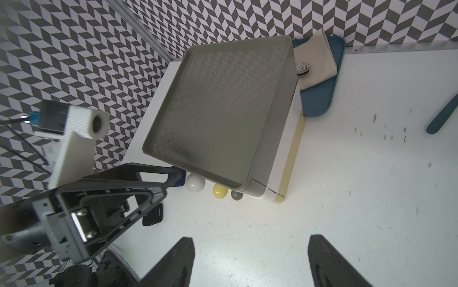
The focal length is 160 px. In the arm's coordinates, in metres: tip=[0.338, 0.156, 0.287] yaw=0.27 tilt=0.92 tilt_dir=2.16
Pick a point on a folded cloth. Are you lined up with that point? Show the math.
Folded cloth: pixel (314, 64)
Going straight down, the gripper lands at: (292, 227)
Error right in the image ~ 0.097 m
Error up in the image ~ 0.354 m
Image right, in the arm's axes = (cos(yaw), sin(yaw)) = (cos(0.27), sin(0.27)) = (0.964, 0.267)
Image up, in the arm's axes = (-sin(yaw), cos(yaw)) = (-0.267, 0.964)
Move = error right * image right + error up * image up = 0.097 * (0.964, 0.267) + 0.354 * (-0.267, 0.964) = (-0.001, 0.367) m
Target = tip + move = (0.338, 0.156) + (-0.001, 0.367) = (0.337, 0.523) m
Distance to move = sqrt((-0.001)**2 + 0.367**2) = 0.367 m
Lined up (within 0.02 m)? 0.367 >= 0.02, so no
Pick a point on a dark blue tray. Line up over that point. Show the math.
Dark blue tray: pixel (321, 99)
Going straight down, the gripper lands at: (292, 227)
Error right in the image ~ 0.100 m
Error up in the image ~ 0.266 m
Image right, in the arm's axes = (cos(yaw), sin(yaw)) = (cos(0.27), sin(0.27)) = (0.964, 0.267)
Image up, in the arm's axes = (-sin(yaw), cos(yaw)) = (-0.267, 0.964)
Move = error right * image right + error up * image up = 0.100 * (0.964, 0.267) + 0.266 * (-0.267, 0.964) = (0.025, 0.283) m
Target = tip + move = (0.338, 0.156) + (0.025, 0.283) = (0.363, 0.439) m
Distance to move = sqrt(0.025**2 + 0.283**2) = 0.284 m
Lined up before the move (within 0.02 m)? 0.284 >= 0.02, so no
